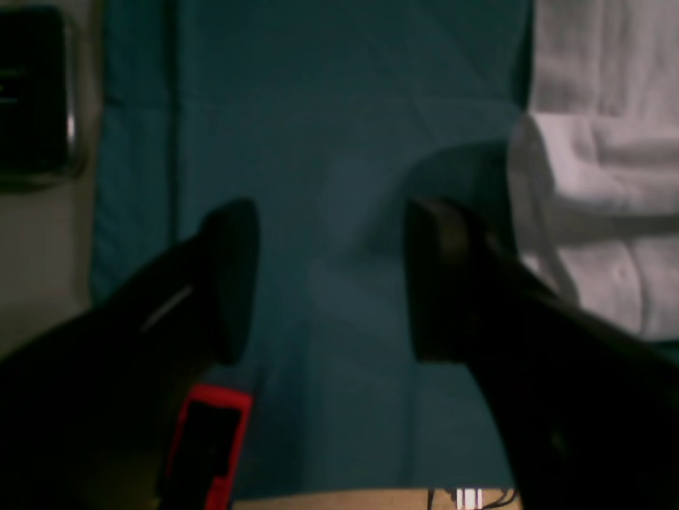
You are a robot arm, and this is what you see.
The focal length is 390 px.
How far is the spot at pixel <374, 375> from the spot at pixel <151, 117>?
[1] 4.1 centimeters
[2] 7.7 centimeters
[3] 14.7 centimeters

[3]

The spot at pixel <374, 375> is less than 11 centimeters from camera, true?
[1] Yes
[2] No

[2]

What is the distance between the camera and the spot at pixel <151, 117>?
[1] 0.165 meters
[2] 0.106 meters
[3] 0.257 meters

[1]

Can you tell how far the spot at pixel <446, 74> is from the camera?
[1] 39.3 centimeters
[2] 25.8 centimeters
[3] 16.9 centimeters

[3]

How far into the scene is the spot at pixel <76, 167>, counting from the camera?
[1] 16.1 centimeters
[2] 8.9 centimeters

[1]

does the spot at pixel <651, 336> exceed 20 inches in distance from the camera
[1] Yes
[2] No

[2]

